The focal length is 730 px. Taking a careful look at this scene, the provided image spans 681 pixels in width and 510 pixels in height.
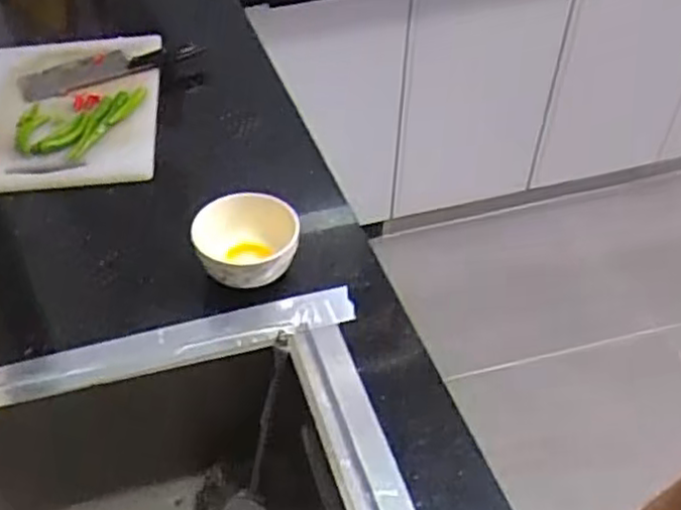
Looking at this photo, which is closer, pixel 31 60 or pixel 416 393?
pixel 416 393

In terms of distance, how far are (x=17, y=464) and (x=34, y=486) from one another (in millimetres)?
40

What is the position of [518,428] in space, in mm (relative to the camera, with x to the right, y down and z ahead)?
(364, 363, 1595)

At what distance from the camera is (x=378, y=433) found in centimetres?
69.6

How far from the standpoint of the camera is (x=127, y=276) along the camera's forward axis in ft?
3.26

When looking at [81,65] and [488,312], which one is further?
[488,312]

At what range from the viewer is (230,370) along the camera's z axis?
30.71 inches

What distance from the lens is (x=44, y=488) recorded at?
800mm

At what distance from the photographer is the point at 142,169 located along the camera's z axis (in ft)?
3.31

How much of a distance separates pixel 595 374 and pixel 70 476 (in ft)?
4.20

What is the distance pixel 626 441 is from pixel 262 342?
3.438ft

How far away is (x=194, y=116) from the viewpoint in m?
1.14

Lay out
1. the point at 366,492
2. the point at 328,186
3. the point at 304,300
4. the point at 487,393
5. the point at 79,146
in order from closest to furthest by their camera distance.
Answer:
the point at 366,492 → the point at 304,300 → the point at 79,146 → the point at 328,186 → the point at 487,393

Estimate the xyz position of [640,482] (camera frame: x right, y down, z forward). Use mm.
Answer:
(565, 434, 1494)

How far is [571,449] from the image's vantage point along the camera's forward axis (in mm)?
1551

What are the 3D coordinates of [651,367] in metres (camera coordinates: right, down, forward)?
(0.679, 0.248, 1.725)

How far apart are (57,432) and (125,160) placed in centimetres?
40.7

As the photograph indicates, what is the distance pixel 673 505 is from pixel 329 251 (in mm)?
1047

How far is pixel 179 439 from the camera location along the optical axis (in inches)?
32.79

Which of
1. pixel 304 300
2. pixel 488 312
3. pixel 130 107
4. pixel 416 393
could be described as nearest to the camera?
pixel 416 393

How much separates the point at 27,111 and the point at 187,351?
52.3 centimetres

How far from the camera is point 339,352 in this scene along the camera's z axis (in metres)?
0.78

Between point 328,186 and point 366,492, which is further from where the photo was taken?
point 328,186
